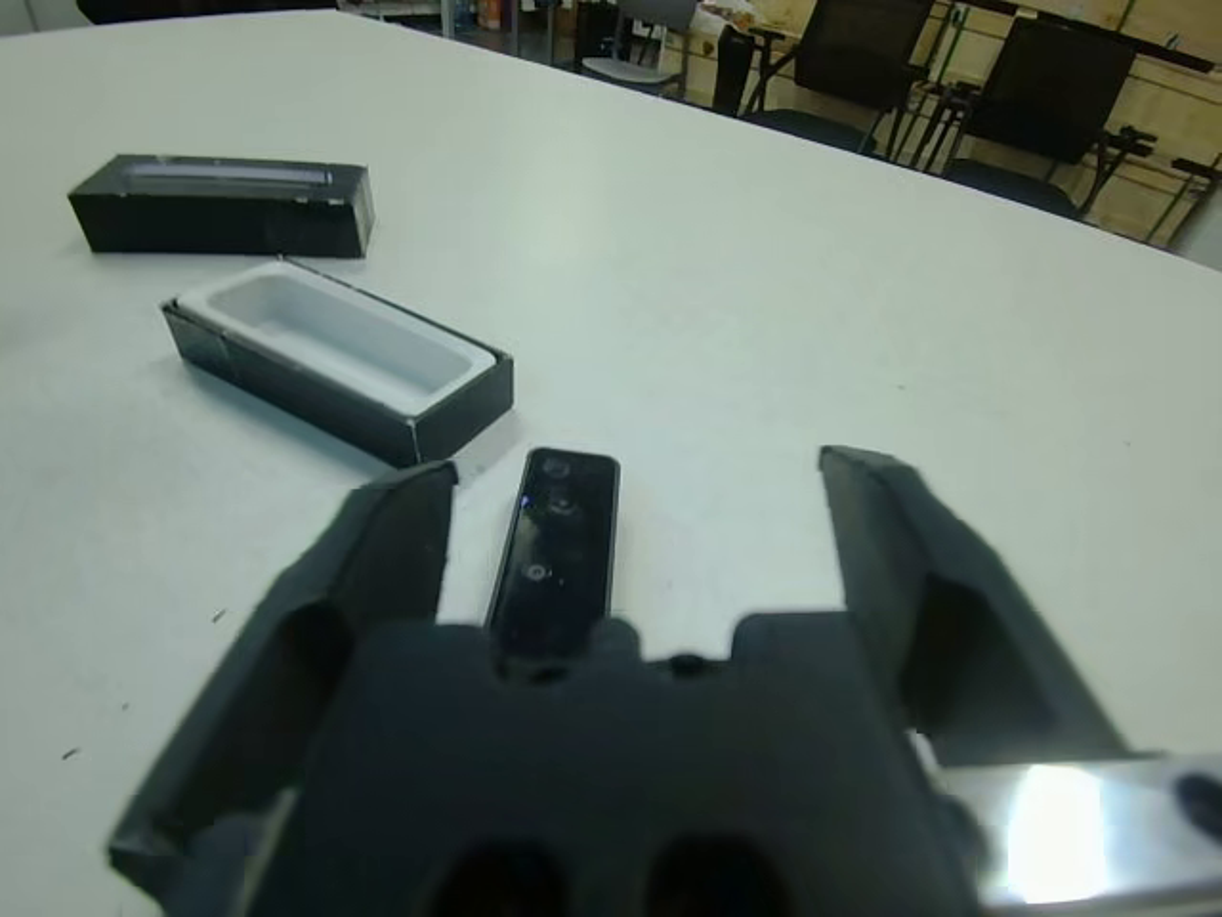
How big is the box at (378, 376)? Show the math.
True size ≈ 10.7 cm
Edge pixels: (190, 290), (487, 427)
Size in the image = √((487 - 190)² + (427 - 290)²) = 327 px
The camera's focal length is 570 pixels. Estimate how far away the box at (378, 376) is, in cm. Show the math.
Depth = focal length × true size / size in the image = 570 × 10.7 / 327 = 18.7 cm
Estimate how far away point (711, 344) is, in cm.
25.7
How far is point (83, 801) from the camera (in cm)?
10.1
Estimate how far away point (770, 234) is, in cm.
36.6
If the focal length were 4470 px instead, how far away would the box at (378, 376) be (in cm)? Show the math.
Depth = focal length × true size / size in the image = 4470 × 10.7 / 327 = 146.3 cm
